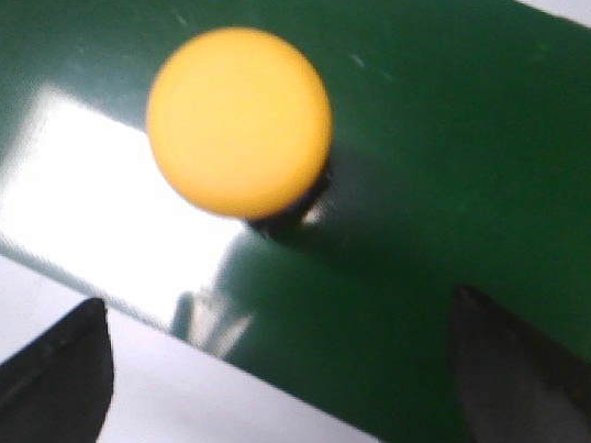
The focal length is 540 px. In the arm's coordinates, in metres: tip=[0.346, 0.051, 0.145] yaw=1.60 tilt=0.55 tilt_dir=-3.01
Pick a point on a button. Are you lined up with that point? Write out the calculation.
Button: at (240, 117)
Where the gripper would land: (295, 317)
Error right in the picture ≈ -0.005 m
Error up in the picture ≈ 0.040 m
Picture right, in the arm's axes = (cos(yaw), sin(yaw)) = (cos(1.60), sin(1.60)) = (-0.029, 1.000)
Picture up, in the arm's axes = (-sin(yaw), cos(yaw)) = (-1.000, -0.029)
Move = error right × picture right + error up × picture up = -0.005 × (-0.029, 1.000) + 0.040 × (-1.000, -0.029) = (-0.040, -0.006) m
Goal = tip + move = (0.346, 0.051) + (-0.040, -0.006) = (0.306, 0.045) m
Length of the move = √((-0.040)² + (-0.006)²) = 0.040 m
Lined up (within 0.02 m)? 0.040 ≥ 0.02, so no
